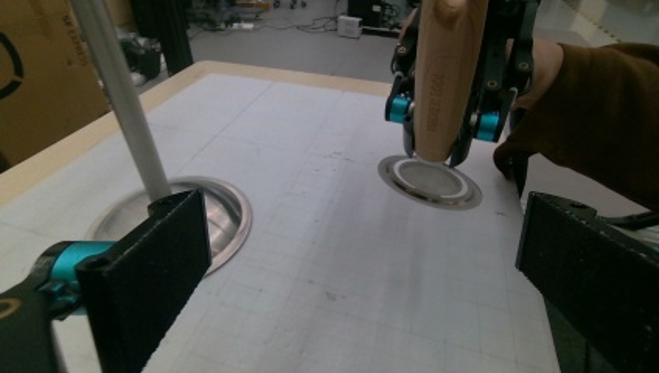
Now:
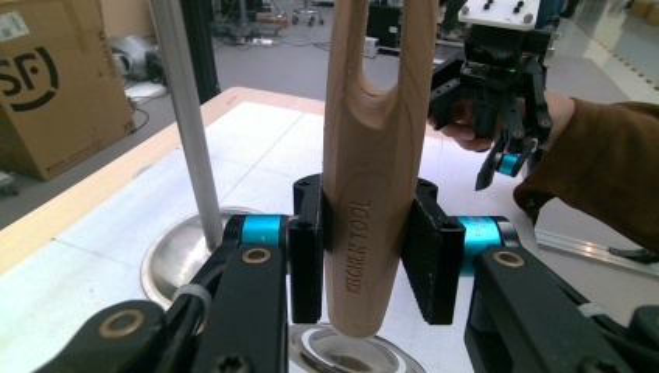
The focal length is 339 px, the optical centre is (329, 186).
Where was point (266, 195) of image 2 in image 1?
[229, 163]
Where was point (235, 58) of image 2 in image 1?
[215, 42]
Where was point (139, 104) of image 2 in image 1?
hidden
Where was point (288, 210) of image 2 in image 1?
[252, 178]
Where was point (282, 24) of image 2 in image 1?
[262, 7]
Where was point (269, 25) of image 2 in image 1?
[250, 9]
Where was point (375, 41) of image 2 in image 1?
[358, 21]
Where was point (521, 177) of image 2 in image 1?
[503, 139]
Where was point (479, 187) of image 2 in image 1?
moved
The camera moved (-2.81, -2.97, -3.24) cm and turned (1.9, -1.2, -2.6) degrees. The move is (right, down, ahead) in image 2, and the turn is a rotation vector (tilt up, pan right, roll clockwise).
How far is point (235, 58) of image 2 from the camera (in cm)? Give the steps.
In image 1: (215, 42)
Lens distortion: small
Without the rotation = (215, 42) rotated by (-1.9, 1.2, 2.6) degrees = (231, 51)
Disparity in y = 51 - 58 = -7 px, too small to triangulate
Depth ≈ 272.5 cm
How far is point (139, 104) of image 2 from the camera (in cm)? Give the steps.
In image 1: hidden, so can't triangulate
Depth ≈ 201.6 cm
